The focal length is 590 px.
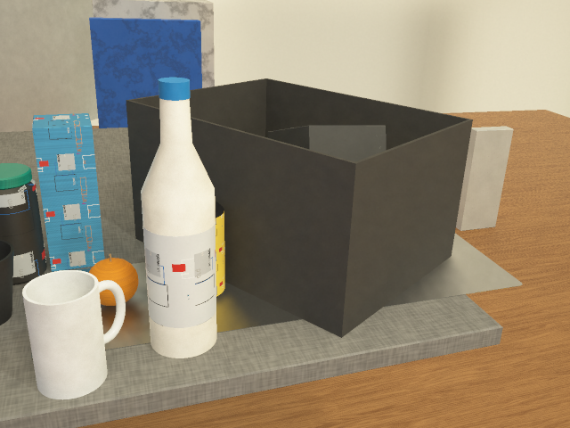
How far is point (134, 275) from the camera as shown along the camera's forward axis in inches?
29.63

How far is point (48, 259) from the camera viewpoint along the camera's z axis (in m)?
0.87

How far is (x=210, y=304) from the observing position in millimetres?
660

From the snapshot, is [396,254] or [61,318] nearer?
[61,318]

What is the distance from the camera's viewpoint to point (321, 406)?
1.93 metres

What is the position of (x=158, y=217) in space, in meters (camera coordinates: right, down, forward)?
(-0.127, 0.003, 0.600)

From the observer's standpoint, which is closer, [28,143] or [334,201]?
[334,201]

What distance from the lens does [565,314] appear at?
2485 mm

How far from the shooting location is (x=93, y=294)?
0.58 m

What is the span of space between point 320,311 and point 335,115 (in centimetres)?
39.4

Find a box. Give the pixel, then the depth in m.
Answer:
[69,189], 0.803 m

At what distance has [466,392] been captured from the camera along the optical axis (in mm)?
2000

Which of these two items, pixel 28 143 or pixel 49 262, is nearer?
pixel 49 262

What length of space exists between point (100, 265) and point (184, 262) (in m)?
0.18

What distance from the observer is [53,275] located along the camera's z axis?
614 millimetres

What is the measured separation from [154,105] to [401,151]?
0.40m

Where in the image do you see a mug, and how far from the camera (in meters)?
(69, 331), 0.573 meters

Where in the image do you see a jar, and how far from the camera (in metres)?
[12,215], 0.760 metres

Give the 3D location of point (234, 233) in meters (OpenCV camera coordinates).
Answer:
(-0.066, 0.025, 0.783)

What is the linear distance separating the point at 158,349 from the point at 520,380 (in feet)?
5.80
